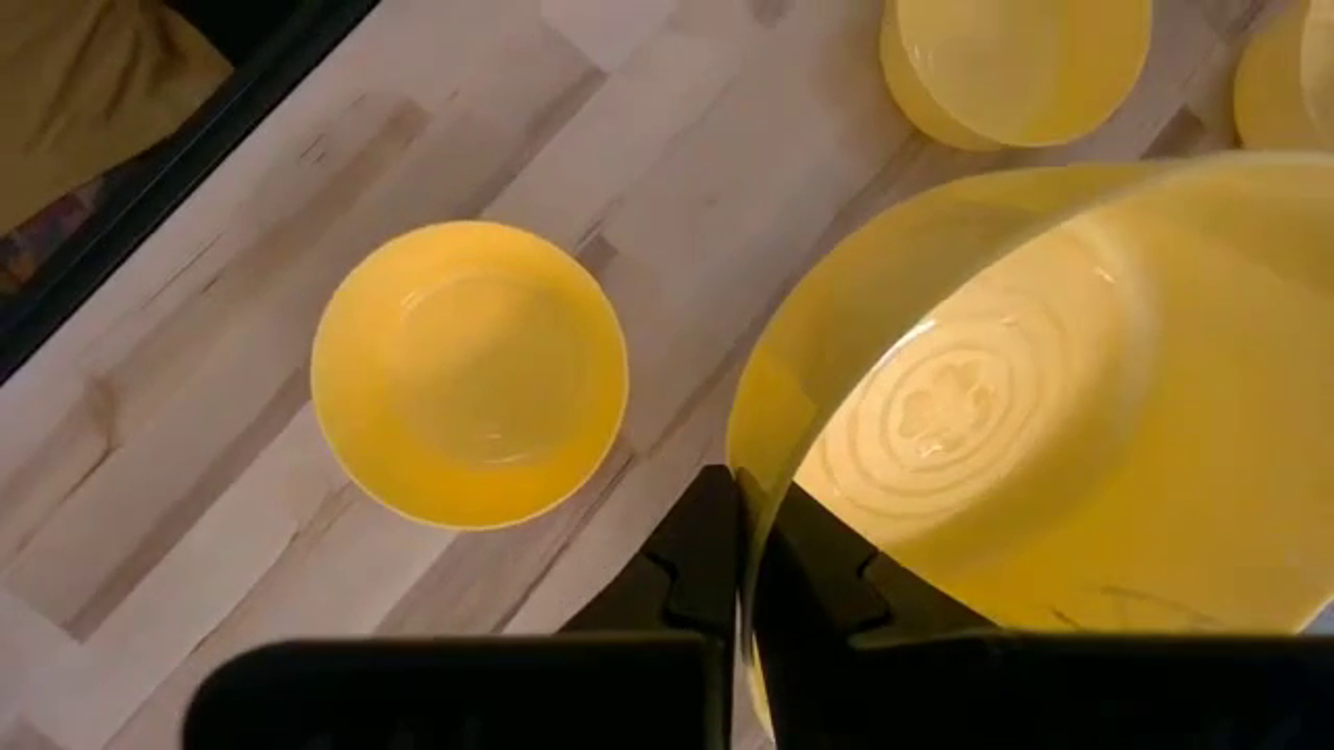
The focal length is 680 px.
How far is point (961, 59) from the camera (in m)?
0.331
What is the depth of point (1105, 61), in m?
0.308
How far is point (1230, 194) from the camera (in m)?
0.108
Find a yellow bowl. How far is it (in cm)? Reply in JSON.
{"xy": [470, 388], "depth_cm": 30.2}
